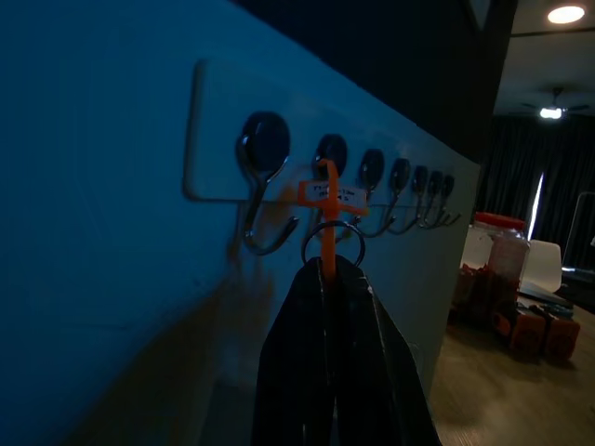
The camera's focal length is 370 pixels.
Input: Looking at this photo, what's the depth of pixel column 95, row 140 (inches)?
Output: 2.9 in.
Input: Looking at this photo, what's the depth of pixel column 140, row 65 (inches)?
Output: 3.1 in.
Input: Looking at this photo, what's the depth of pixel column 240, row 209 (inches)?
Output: 4.3 in.
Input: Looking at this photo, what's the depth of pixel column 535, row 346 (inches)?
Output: 28.1 in.
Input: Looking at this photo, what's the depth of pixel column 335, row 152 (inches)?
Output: 5.6 in.
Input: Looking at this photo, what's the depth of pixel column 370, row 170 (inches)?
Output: 6.9 in.
